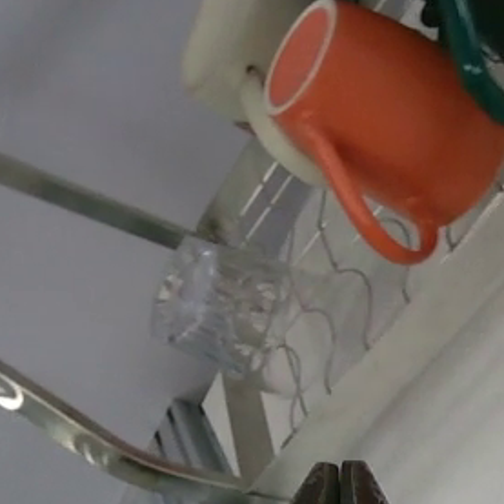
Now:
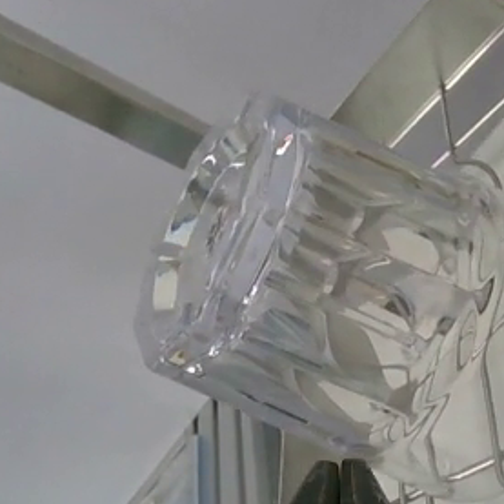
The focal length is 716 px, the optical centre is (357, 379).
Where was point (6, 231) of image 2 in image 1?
[16, 333]
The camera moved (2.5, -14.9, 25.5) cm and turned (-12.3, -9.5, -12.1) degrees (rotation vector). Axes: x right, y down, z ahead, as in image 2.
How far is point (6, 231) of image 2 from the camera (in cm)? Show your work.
In image 1: (16, 333)
Lens distortion: small
Corrected for the turn = (16, 333) rotated by (12.3, 9.5, 12.1) degrees = (172, 124)
Disparity in x = 172 − 6 = 166 px
Pixels from centre = 172 − 357 = -185 px
Depth = (focal length × move right − pixels from centre × move ahead) / disparity = (716 × 2.5 − (-185) × 25.5) / 166 = (1790 − (-4717.5)) / 166 = 6507.5 / 166 = 39.2 cm
